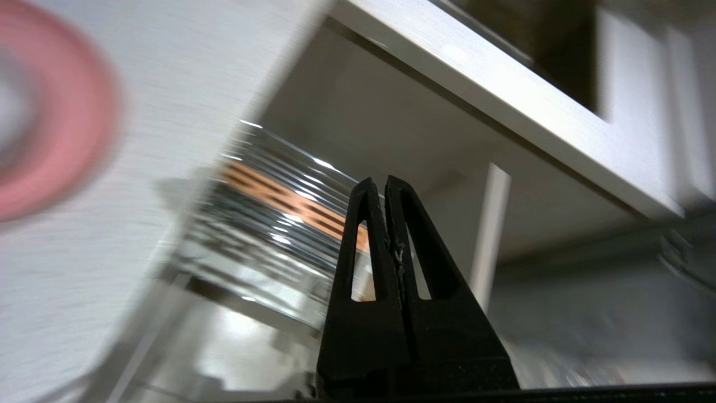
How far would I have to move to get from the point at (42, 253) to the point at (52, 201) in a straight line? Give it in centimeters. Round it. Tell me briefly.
Roughly 4 cm.
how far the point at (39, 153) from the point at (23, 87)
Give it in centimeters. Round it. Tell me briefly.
Around 6 cm, point to point.
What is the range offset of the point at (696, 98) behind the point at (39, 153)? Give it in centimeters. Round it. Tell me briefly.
The point at (696, 98) is 46 cm farther back.
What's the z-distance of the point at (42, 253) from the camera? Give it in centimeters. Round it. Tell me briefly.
The camera is 29 cm from the point at (42, 253).
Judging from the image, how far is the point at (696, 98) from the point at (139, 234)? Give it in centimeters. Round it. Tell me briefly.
I'd say 105 cm.
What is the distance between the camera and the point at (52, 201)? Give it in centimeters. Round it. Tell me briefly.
31 cm or so.
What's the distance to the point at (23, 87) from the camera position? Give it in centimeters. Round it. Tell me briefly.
Looks like 32 cm.
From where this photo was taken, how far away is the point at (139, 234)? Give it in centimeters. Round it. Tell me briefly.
32 cm, roughly.
